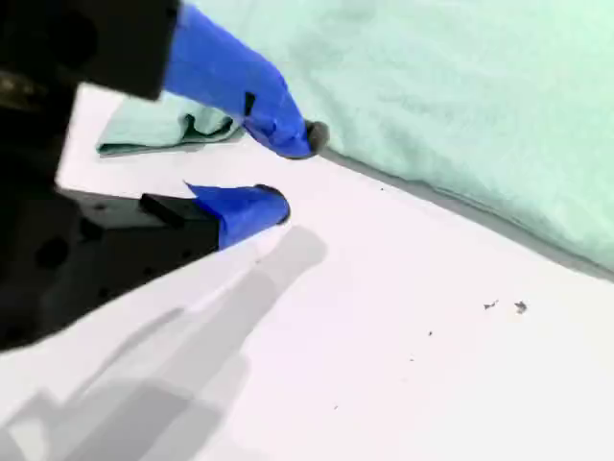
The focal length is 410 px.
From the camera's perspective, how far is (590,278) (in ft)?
0.417

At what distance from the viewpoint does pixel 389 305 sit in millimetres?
137

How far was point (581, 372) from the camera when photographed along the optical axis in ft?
0.364

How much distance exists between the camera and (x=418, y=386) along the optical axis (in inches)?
4.72

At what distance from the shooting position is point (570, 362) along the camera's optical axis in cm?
11.3

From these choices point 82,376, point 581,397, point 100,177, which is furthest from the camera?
point 100,177

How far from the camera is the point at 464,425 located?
111 millimetres

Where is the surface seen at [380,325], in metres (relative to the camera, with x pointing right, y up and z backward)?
(0.017, -0.037, -0.134)

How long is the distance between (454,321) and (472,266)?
0.022 metres

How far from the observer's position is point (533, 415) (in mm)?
108

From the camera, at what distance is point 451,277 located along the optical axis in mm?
138

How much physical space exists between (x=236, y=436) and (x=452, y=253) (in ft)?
0.306

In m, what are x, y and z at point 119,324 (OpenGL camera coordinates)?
(-0.082, -0.044, -0.165)

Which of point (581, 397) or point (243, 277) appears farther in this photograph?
point (243, 277)

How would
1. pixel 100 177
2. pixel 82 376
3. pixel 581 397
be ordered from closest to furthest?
pixel 581 397 < pixel 82 376 < pixel 100 177

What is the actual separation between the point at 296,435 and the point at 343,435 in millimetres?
14

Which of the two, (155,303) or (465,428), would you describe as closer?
(465,428)

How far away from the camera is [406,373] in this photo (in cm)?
12.3

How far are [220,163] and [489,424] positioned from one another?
171mm

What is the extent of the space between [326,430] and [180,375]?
0.183ft

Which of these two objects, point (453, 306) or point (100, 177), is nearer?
point (453, 306)

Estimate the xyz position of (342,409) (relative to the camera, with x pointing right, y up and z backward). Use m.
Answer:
(0.004, -0.060, -0.122)

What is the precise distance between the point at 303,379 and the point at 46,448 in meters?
0.089
